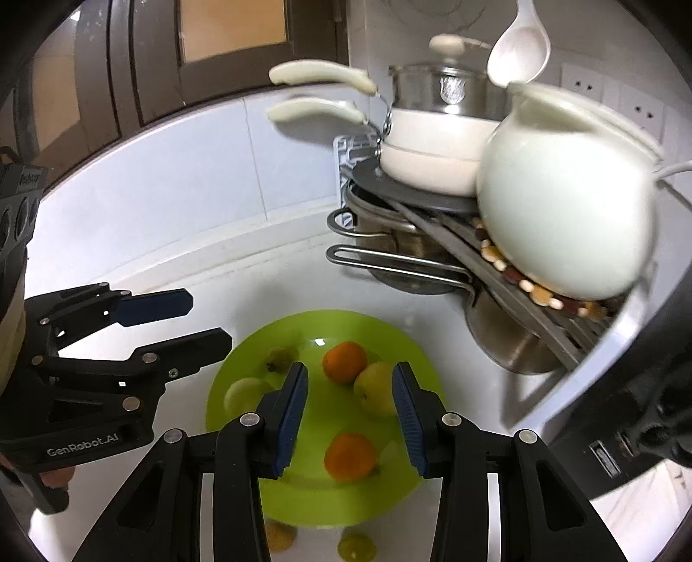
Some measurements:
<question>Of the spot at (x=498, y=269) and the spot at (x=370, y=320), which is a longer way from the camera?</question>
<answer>the spot at (x=370, y=320)</answer>
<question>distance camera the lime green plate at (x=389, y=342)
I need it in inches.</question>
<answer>It's about 10.6 inches away.</answer>
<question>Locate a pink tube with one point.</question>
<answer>This image doesn't seem to have a pink tube in it.</answer>
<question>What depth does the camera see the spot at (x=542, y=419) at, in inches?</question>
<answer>Depth: 5.7 inches.</answer>
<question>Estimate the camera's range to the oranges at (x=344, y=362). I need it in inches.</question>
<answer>Estimated at 9.0 inches.</answer>
